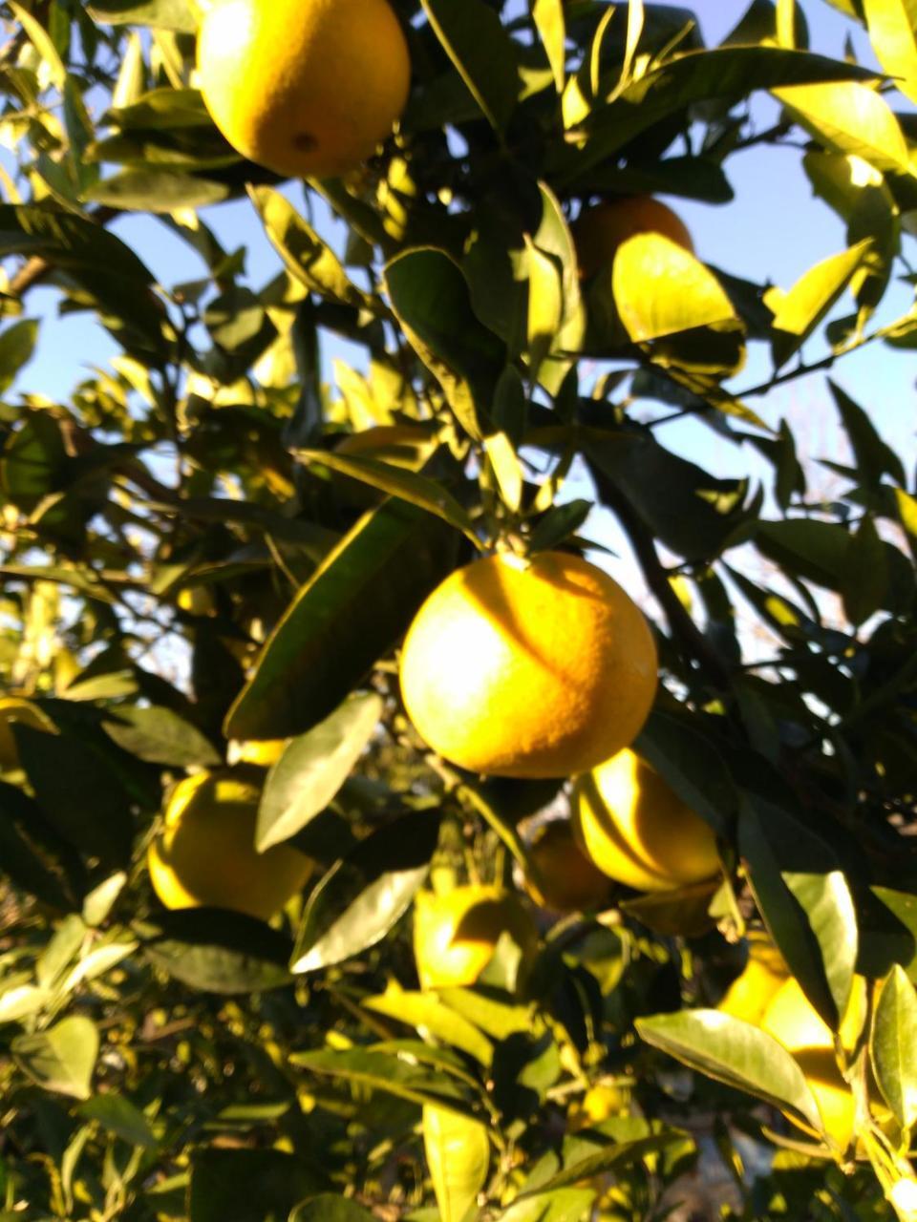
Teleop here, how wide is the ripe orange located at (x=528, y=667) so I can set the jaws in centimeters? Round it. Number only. 7
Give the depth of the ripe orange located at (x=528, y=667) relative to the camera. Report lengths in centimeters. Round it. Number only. 33
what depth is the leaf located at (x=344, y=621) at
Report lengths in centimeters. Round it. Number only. 37
